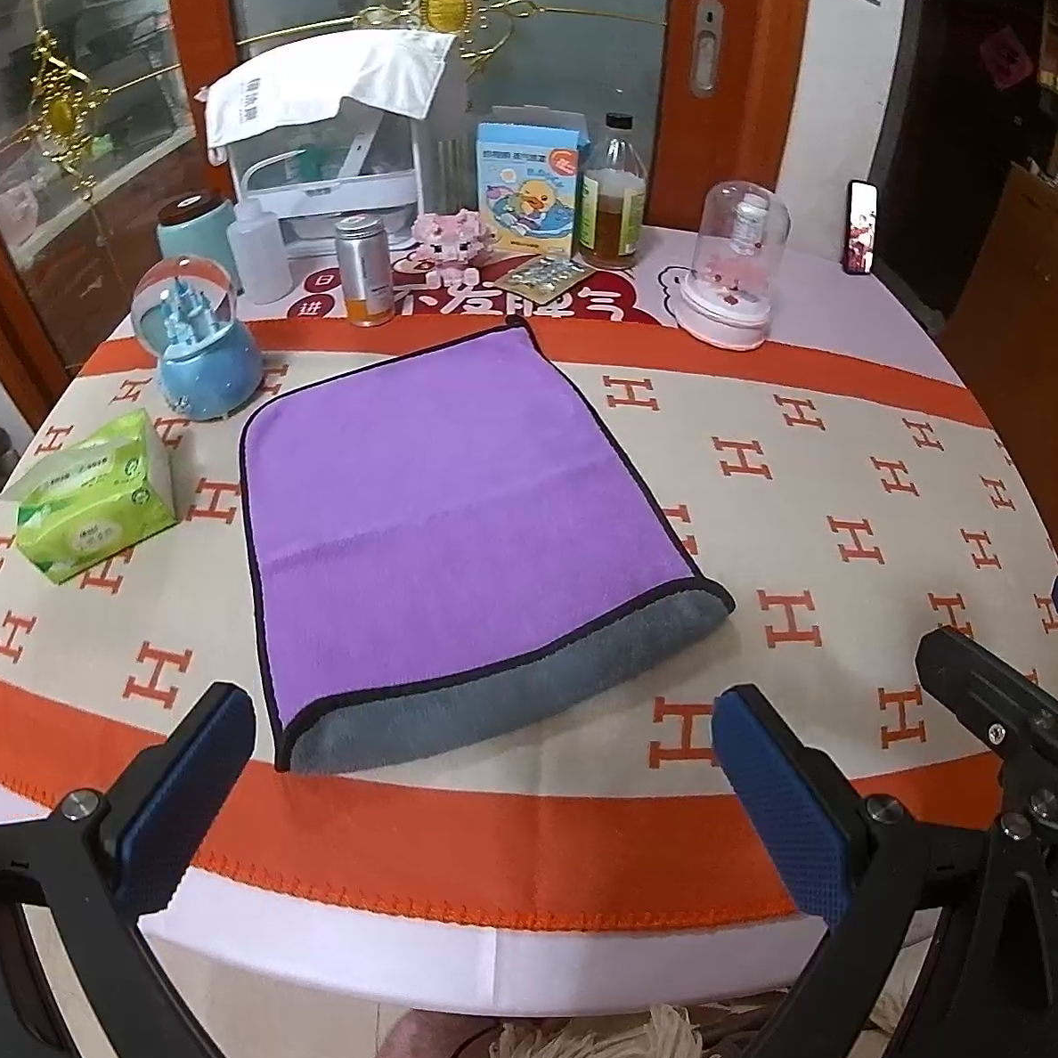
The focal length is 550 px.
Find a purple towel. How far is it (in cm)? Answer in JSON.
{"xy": [446, 501], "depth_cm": 39.3}
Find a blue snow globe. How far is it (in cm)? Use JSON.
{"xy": [197, 341], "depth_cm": 41.2}
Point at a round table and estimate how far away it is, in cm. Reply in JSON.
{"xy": [883, 484], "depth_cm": 40.2}
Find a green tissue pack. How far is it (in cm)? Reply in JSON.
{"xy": [94, 497], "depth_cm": 33.7}
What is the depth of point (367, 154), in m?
0.529
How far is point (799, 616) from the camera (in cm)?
33.5
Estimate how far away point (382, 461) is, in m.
0.417
